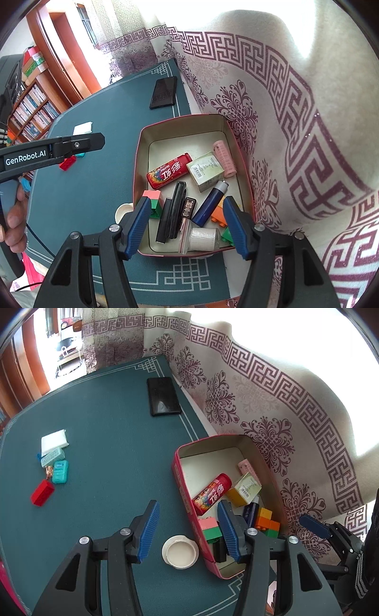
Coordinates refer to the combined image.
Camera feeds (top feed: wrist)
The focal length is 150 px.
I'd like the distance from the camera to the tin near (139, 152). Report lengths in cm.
Approx. 27.0 cm.
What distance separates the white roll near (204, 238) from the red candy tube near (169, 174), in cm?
Approx. 12.6 cm.
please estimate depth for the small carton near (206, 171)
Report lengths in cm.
Approx. 23.2 cm.
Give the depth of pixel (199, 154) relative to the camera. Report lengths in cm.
Approx. 30.0 cm.
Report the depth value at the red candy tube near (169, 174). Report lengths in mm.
Approx. 260 mm.
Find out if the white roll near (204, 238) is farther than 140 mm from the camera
Yes.
